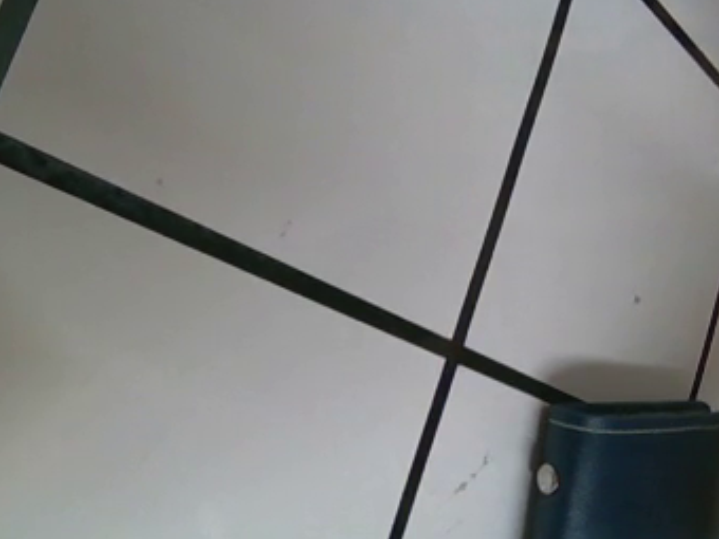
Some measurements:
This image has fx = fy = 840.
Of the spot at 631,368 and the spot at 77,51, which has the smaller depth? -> the spot at 77,51
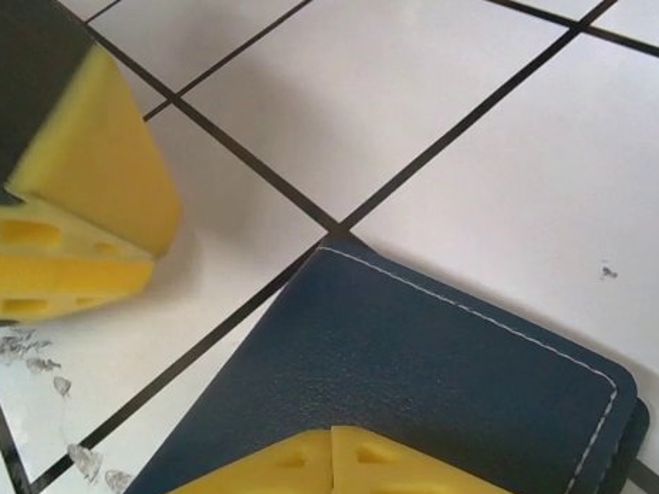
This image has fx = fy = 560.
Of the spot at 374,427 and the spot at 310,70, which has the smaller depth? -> the spot at 374,427
